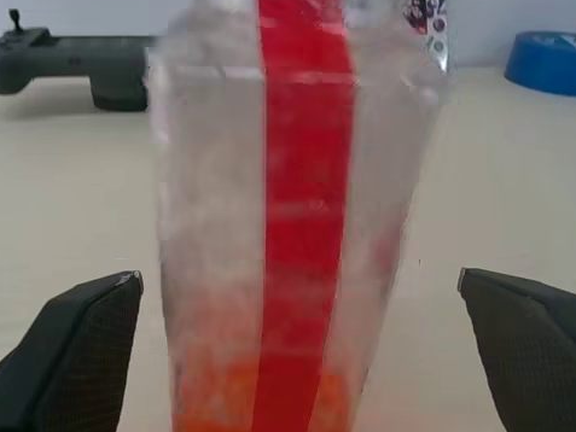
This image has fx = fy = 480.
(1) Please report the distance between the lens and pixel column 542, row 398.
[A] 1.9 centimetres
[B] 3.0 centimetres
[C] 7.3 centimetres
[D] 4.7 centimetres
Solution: C
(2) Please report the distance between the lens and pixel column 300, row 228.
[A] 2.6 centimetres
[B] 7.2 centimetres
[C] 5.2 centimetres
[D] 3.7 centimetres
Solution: B
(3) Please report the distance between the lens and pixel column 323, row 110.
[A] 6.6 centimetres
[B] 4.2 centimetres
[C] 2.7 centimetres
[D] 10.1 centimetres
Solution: A
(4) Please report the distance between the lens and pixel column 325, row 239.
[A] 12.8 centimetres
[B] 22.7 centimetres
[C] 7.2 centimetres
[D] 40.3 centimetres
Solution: C
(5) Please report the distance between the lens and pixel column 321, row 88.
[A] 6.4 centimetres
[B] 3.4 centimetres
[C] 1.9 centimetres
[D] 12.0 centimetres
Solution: A
